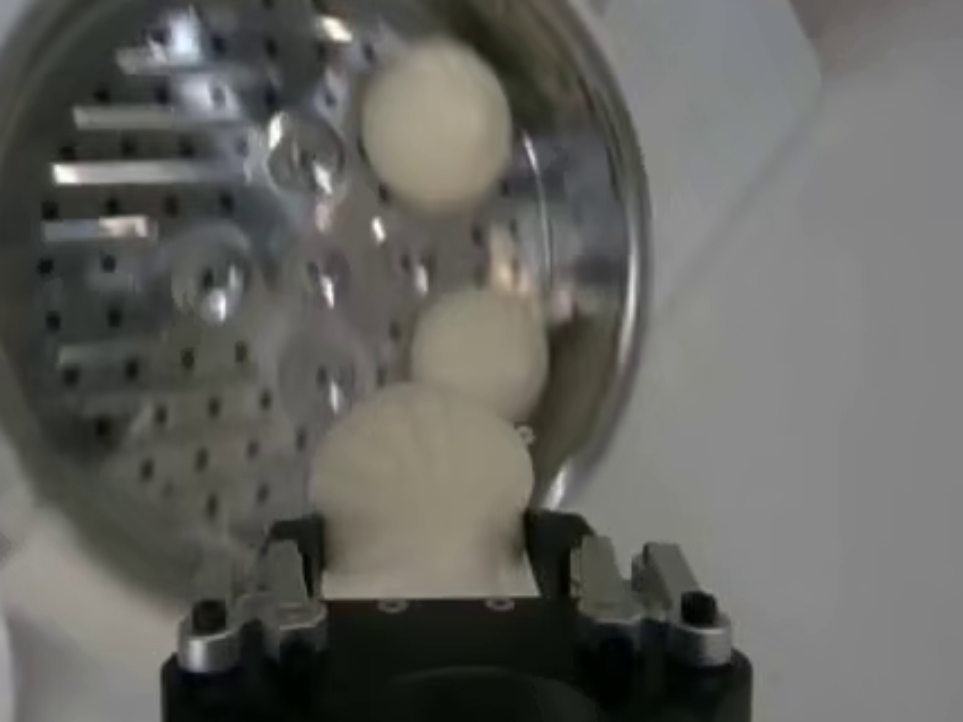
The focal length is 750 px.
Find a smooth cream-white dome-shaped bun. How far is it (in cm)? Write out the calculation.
Pixel: (436, 107)
Edges: (382, 71), (495, 184)
Apparent size = sqrt((495 - 382)^2 + (184 - 71)^2) = 160 px
Real size: about 7.5 cm
Depth = focal length * real size / apparent size = 750 * 7.5 / 160 = 35.2 cm
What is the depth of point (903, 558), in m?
0.43
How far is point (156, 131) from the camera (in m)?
0.32
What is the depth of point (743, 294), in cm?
62.4
